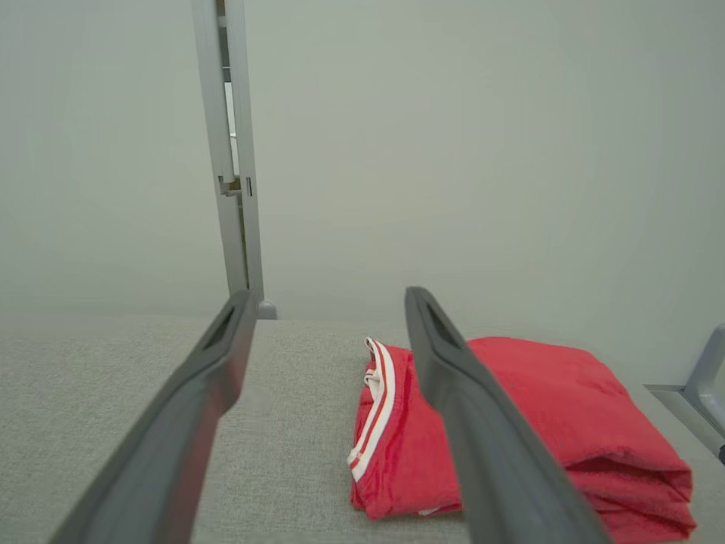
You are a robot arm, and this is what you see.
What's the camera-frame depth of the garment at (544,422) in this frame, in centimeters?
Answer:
25.4 cm
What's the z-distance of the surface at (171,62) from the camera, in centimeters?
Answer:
59.8 cm
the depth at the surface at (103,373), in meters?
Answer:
0.355 m
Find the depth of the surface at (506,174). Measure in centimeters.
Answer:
69.2 cm
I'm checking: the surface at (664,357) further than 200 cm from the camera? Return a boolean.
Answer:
False
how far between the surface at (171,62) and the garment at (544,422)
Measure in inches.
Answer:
28.7 in
